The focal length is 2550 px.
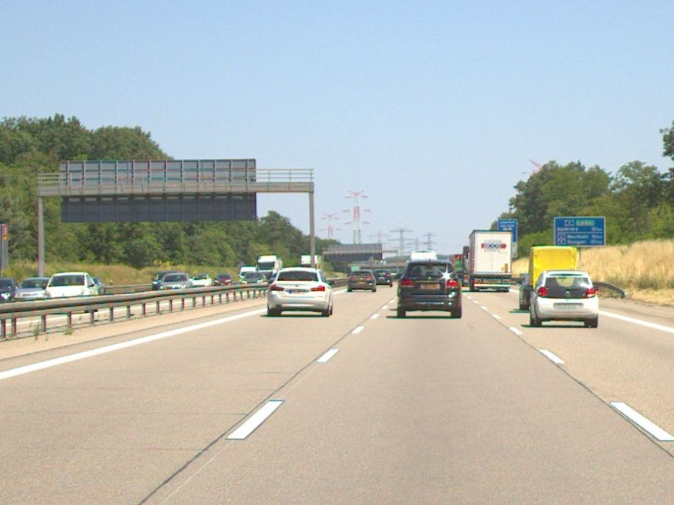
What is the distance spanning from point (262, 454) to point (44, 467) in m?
2.09

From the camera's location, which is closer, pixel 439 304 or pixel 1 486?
pixel 1 486

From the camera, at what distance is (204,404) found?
1070 inches

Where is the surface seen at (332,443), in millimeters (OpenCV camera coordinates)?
(-36, 1572, 21097)

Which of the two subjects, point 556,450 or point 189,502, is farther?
point 556,450

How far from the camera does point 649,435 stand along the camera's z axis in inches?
882

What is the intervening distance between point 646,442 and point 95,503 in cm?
711

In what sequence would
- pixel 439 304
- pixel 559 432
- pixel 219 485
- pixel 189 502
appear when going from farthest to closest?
1. pixel 439 304
2. pixel 559 432
3. pixel 219 485
4. pixel 189 502

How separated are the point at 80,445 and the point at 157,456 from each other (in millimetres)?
971

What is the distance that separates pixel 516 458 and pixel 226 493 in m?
3.69

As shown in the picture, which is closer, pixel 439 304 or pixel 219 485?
pixel 219 485

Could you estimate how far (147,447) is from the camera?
68.0ft

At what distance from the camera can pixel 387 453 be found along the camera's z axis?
2018 centimetres

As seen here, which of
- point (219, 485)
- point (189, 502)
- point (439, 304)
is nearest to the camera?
point (189, 502)

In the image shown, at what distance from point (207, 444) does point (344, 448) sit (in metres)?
1.14

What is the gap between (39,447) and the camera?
68.1ft

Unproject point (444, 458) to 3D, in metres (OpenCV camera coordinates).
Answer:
(0.83, 1.59, 19.79)

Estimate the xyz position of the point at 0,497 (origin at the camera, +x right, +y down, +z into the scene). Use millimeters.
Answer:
(-2139, 1549, 16308)

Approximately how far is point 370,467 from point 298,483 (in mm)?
1349

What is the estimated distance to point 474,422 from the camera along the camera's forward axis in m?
24.2

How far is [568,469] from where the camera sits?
1884 cm

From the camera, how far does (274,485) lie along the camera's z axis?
17.4 m

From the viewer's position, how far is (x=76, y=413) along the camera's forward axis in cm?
2541
